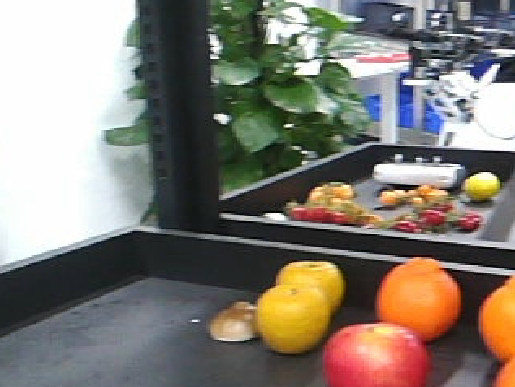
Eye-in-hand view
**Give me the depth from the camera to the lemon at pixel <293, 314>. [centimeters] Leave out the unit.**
88

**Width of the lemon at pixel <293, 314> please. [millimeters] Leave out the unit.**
82

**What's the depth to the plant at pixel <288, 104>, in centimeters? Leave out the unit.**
246

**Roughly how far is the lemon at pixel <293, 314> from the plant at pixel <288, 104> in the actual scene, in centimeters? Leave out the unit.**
169

